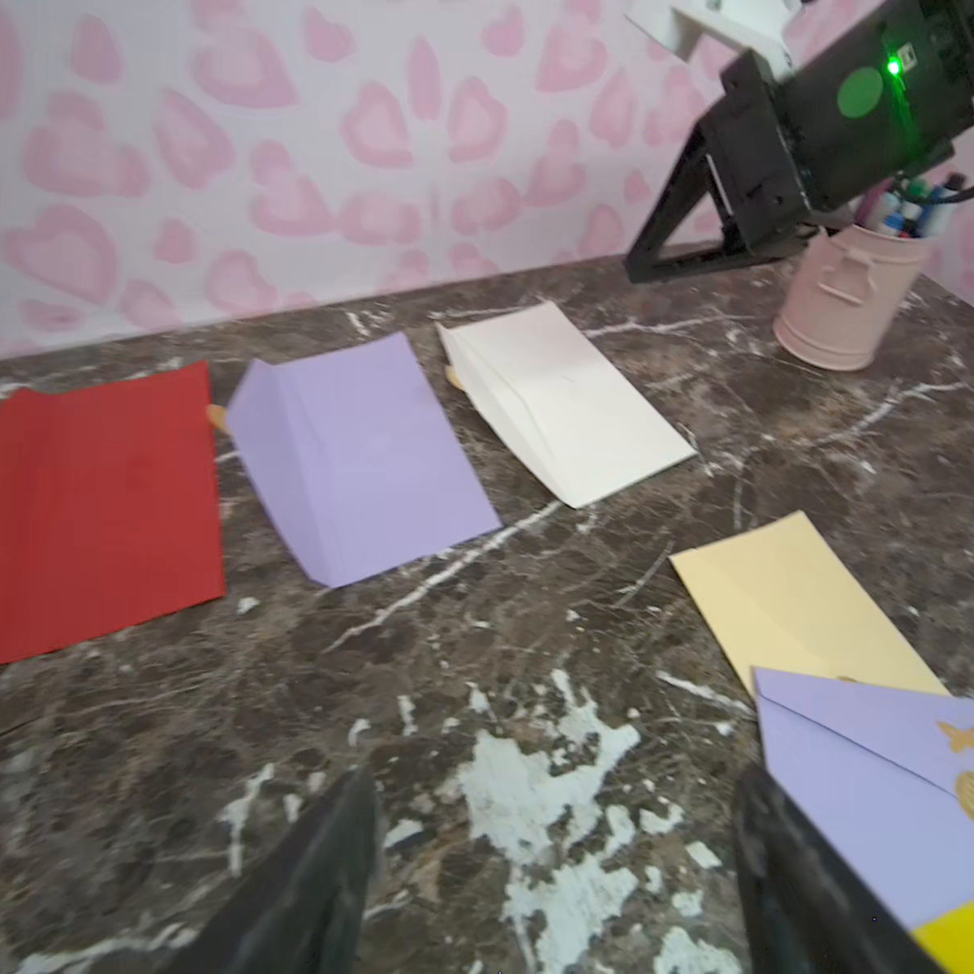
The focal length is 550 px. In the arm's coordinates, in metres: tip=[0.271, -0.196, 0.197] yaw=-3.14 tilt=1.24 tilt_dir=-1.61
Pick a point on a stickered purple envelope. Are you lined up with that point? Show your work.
Stickered purple envelope: pixel (885, 792)
Spot straight below the gripper: (502, 943)
Gap right in the image ≈ 0.187 m
Gap up in the image ≈ 0.056 m
Image right, in the arm's axes = (cos(yaw), sin(yaw)) = (cos(-3.14), sin(-3.14)) = (-1.000, -0.002)
Image up, in the arm's axes = (-sin(yaw), cos(yaw)) = (0.002, -1.000)
Move = gap right × image right + gap up × image up = 0.187 × (-1.000, -0.002) + 0.056 × (0.002, -1.000) = (-0.187, -0.056) m
Target = tip + move = (0.271, -0.196) + (-0.187, -0.056) = (0.084, -0.252) m
Distance to move = √((-0.187)² + (-0.056)²) = 0.195 m
Lined up (within 0.02 m)? 0.195 ≥ 0.02, so no
